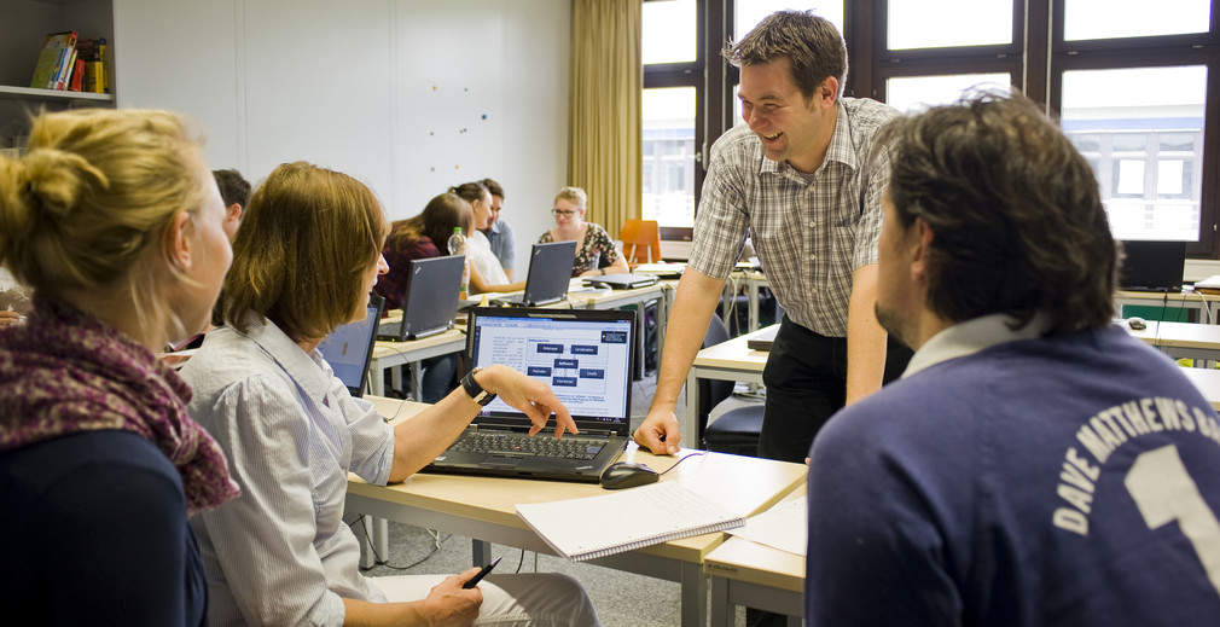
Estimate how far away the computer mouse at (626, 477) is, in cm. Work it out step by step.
Endpoints: (599, 482), (659, 474)
Actual size ≈ 10.8 cm
Apparent size = √((659 - 599)² + (482 - 474)²) = 61 px
Focal length ≈ 960 px
Distance from the camera = focal length × actual size / apparent size = 960 × 10.8 / 61 = 170.0 cm
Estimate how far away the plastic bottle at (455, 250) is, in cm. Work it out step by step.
Endpoints: (454, 227), (464, 299)
Actual size ≈ 34.0 cm
Apparent size = √((464 - 454)² + (299 - 227)²) = 73 px
Distance from the camera = focal length × actual size / apparent size = 960 × 34.0 / 73 = 447.1 cm
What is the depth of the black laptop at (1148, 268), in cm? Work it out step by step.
Endpoints: (1120, 267), (1184, 267)
Actual size ≈ 34.5 cm
Apparent size = 1184 - 1120 = 64 px
Distance from the camera = focal length × actual size / apparent size = 960 × 34.5 / 64 = 517.5 cm
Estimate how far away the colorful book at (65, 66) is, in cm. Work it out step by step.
Endpoints: (69, 47), (58, 89)
Actual size ≈ 20.4 cm
Apparent size = √((69 - 58)² + (89 - 47)²) = 43 px
Distance from the camera = focal length × actual size / apparent size = 960 × 20.4 / 43 = 455.4 cm
